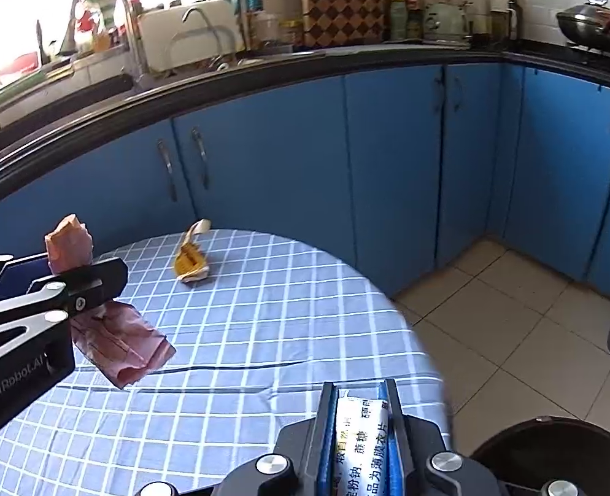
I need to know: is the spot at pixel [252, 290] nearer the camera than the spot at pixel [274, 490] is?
No.
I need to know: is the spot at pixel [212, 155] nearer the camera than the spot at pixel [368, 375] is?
No.
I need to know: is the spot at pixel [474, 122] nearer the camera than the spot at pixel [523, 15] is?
Yes.
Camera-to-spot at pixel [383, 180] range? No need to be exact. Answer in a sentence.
The estimated depth of the spot at pixel [383, 180] from the camera is 38 inches.
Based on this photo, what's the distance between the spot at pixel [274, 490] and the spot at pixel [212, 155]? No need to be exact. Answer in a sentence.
From the spot at pixel [274, 490] to the spot at pixel [212, 155] it is 26 inches.
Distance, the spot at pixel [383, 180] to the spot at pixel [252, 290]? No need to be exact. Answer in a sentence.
A straight line from the spot at pixel [383, 180] to the spot at pixel [252, 290] would be 26 inches long.
